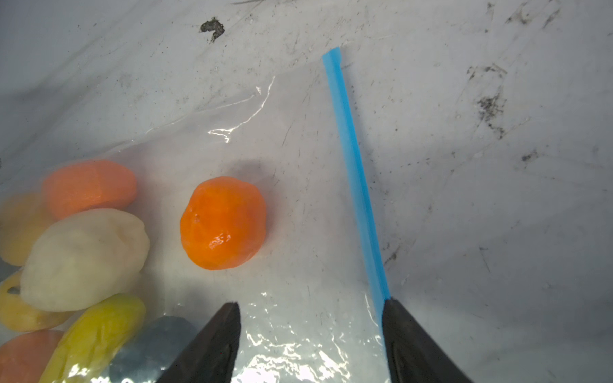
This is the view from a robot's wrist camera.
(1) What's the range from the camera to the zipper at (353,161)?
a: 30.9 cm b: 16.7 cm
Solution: b
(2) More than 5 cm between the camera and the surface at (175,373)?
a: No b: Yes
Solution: b
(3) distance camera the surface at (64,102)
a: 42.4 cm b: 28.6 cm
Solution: b
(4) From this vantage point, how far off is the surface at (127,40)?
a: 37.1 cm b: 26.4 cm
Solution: b
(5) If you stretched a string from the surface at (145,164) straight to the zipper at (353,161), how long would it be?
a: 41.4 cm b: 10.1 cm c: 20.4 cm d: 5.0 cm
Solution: c
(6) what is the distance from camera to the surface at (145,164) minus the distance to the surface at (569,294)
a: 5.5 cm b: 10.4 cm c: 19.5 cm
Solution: b
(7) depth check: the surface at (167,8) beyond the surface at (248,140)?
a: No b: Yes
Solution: b
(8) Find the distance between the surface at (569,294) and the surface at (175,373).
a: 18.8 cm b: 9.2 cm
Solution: a
